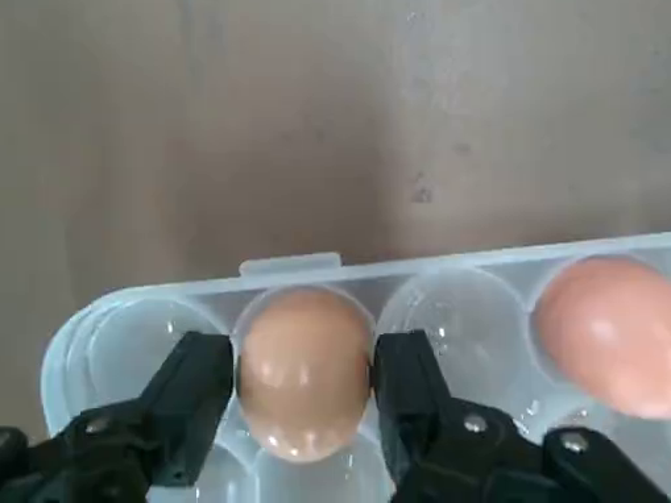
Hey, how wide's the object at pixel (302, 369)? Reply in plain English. I'd estimate 1.4 in.
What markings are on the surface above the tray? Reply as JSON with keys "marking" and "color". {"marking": "small smudges", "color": "dark"}
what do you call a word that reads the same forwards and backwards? It's called a palindrome.
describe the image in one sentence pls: A black two-fingered gripper is closed around a brown egg at a translucent plastic egg tray, with another egg sitting in the tray to the right, all on a brownish surface.
